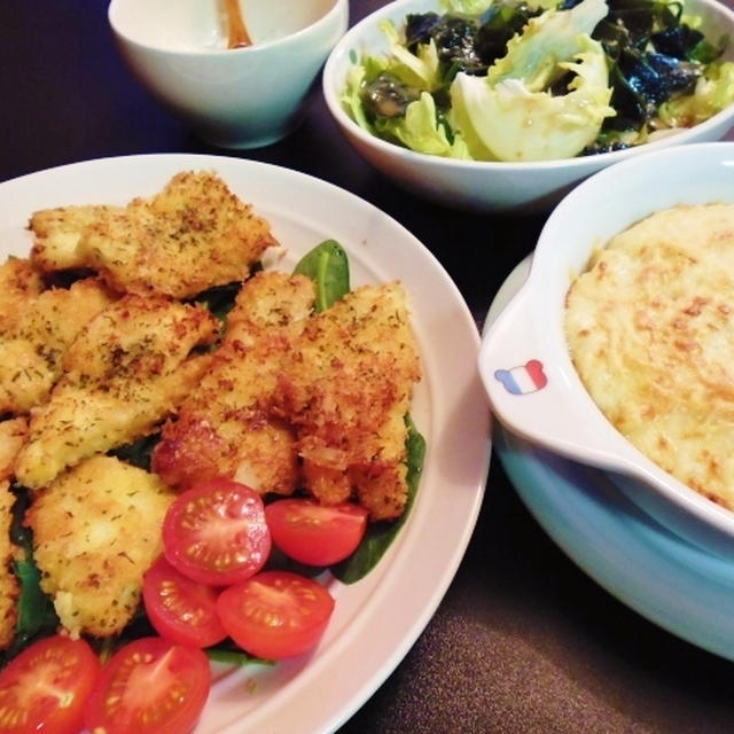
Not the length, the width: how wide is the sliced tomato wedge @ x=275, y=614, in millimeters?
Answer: 23mm.
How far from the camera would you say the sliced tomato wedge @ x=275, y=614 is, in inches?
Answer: 12.0in.
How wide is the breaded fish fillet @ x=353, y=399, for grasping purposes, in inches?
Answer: 1.5in.
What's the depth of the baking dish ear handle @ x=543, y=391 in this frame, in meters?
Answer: 0.297m.
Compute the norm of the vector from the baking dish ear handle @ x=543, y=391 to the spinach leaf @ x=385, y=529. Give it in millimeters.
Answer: 65mm.
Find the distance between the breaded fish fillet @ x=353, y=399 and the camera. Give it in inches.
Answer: 13.6in.
